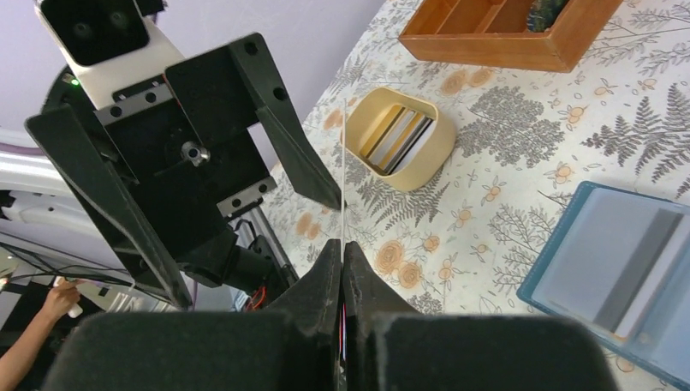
[request] What distance separates the surface at (389, 159) from the camera, in cm? Answer in JSON.
[reply] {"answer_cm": 47.1}
[request] How far back from the lens is the surface at (35, 213), in cm? Answer in JSON.
[reply] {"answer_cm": 41.6}
[request] Guess how far the surface at (84, 60) is from the lens. (Unit: cm) Answer in JSON.
[reply] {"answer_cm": 20.0}
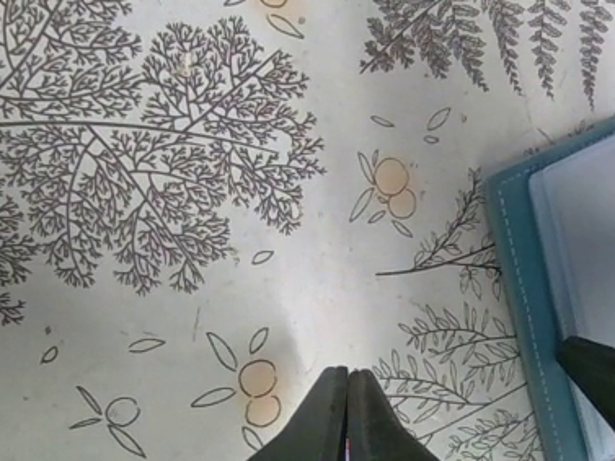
[request] What distance separates the surface at (80, 440) from the camera, in cm? Answer in JSON.
[reply] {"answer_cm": 14.6}
[request] How far back from the lens is the surface at (374, 83), in cm? Answer in JSON.
[reply] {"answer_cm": 17.9}
[request] Guess how far the surface at (108, 378) is from the lens. (Unit: cm) Answer in JSON.
[reply] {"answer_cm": 14.9}
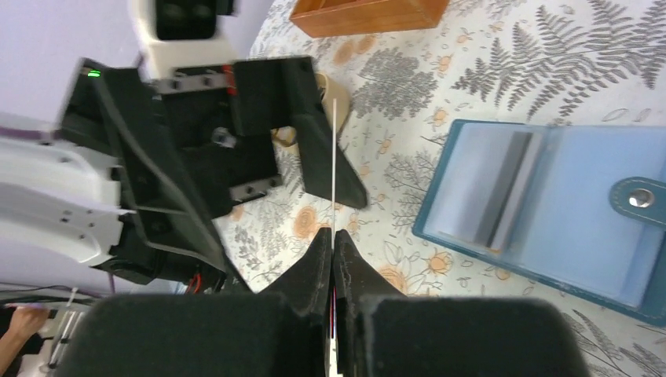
[request] What distance separates the surface at (523, 141) from the camera, in cm? Answer in JSON.
[reply] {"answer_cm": 23.6}
[request] How far back from the lens is the surface at (451, 204), in cm? Answer in JSON.
[reply] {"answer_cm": 25.8}
[request] Guess how far the surface at (94, 101) is from the lens. (Unit: cm) Answer in JSON.
[reply] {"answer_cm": 23.9}
